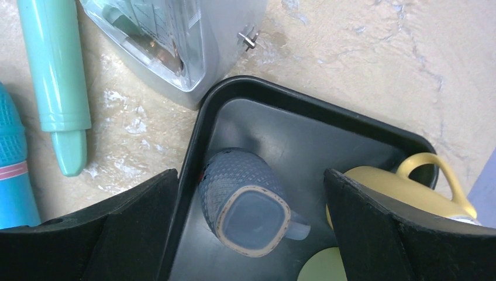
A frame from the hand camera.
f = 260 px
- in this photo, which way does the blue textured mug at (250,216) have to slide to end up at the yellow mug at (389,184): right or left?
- Right
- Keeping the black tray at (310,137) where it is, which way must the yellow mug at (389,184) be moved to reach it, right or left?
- Left
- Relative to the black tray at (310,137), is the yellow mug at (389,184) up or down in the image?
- Down
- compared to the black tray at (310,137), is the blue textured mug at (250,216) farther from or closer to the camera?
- Closer
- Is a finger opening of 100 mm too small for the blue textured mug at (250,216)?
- Nope
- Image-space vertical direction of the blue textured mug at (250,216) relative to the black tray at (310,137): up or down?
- Down
